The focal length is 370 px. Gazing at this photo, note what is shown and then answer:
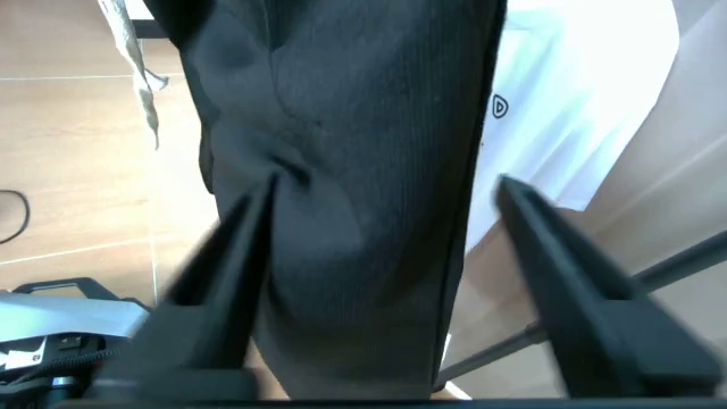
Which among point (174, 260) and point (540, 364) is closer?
point (540, 364)

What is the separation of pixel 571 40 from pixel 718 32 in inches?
6.77

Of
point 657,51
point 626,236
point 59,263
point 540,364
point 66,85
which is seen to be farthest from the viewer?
point 66,85

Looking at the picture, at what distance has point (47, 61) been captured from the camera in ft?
5.004

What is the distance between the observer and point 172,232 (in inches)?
49.89

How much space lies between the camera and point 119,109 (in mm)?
1493

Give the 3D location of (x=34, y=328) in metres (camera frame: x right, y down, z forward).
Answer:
(-0.704, 0.270, 0.780)

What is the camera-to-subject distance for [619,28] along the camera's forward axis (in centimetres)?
45.6

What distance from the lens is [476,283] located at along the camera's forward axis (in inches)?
40.90

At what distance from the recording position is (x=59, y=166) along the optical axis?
4.214 ft

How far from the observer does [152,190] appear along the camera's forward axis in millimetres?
1333

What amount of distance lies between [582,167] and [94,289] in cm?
109.3

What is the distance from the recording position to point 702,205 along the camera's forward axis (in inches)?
20.00

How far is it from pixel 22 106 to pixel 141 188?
1.913ft

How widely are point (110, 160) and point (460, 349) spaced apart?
1.398 metres

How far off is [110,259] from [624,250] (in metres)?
1.369

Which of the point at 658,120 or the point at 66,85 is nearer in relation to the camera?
the point at 658,120

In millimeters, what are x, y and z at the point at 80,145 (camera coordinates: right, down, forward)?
(-1046, -218, 1349)

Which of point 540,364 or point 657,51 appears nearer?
point 657,51

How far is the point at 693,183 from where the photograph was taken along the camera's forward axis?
20.46 inches

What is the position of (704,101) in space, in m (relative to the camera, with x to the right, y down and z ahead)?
(0.472, -0.140, 0.493)

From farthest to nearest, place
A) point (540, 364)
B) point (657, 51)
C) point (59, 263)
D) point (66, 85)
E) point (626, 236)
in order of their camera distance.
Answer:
point (66, 85) > point (59, 263) > point (540, 364) > point (626, 236) > point (657, 51)

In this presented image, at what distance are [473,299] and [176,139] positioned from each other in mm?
1279
